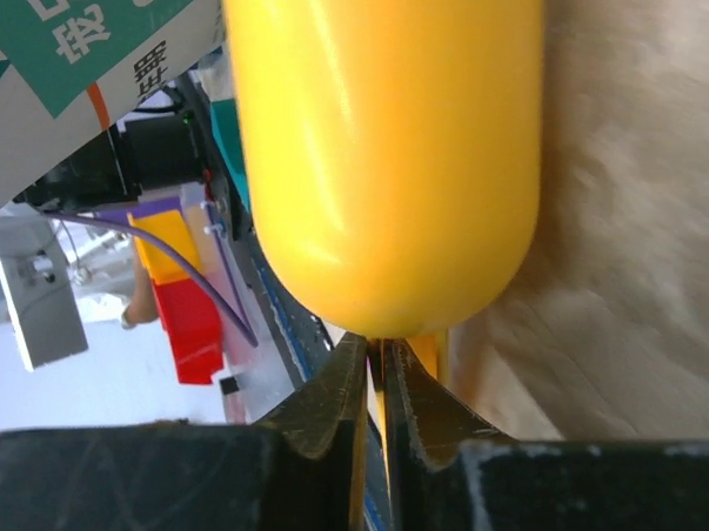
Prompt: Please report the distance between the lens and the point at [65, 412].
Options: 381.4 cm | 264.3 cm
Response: 264.3 cm

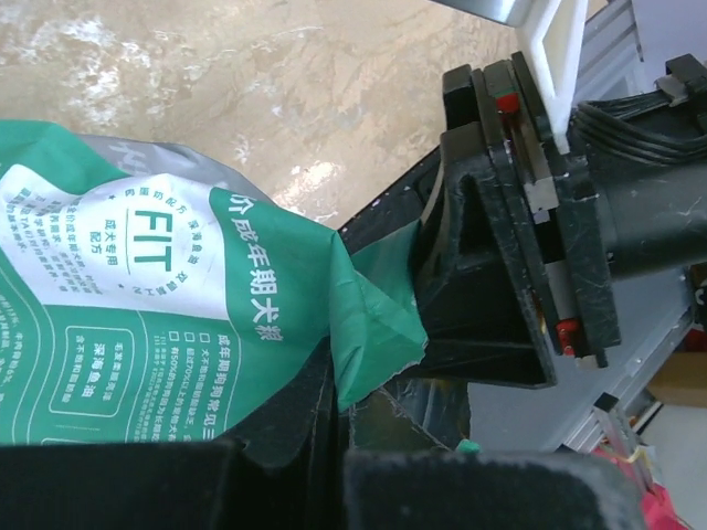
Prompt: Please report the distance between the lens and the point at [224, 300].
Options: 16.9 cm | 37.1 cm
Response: 16.9 cm

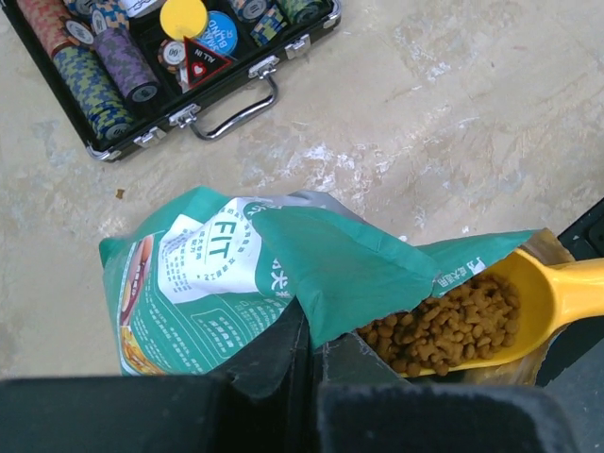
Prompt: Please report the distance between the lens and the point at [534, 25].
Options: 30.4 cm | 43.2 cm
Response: 43.2 cm

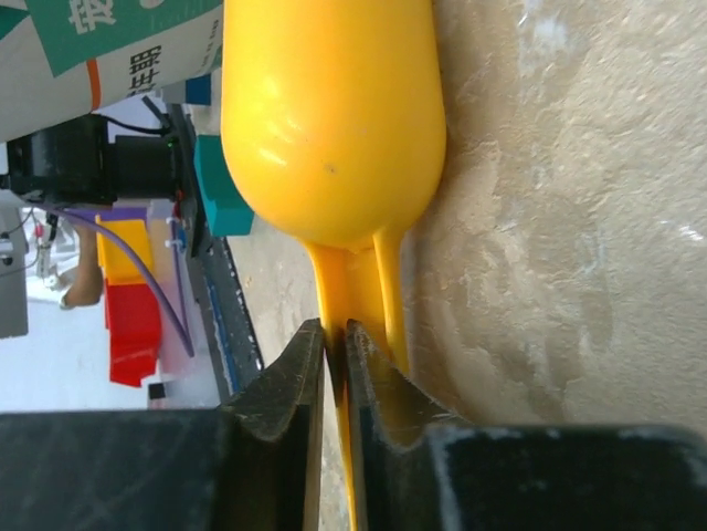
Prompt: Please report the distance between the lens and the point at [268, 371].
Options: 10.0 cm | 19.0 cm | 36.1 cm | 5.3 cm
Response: 10.0 cm

